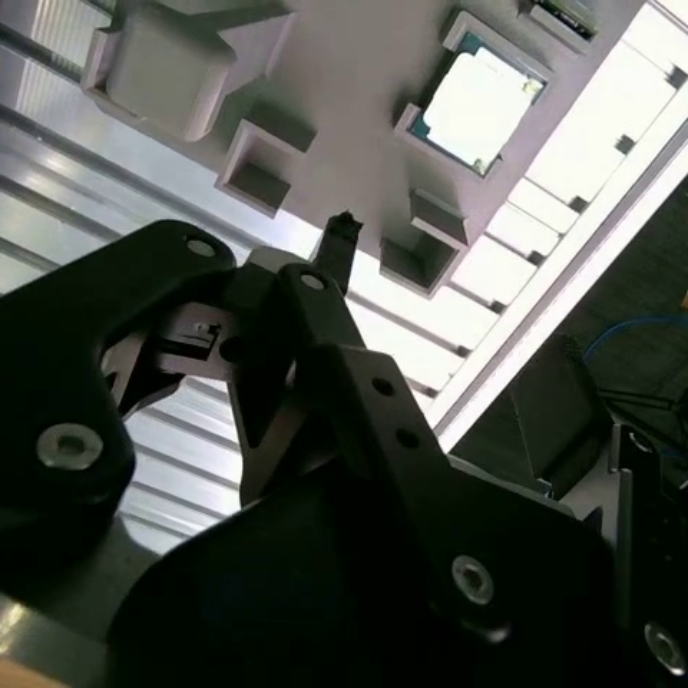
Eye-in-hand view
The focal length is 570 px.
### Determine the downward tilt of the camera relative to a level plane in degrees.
57°.

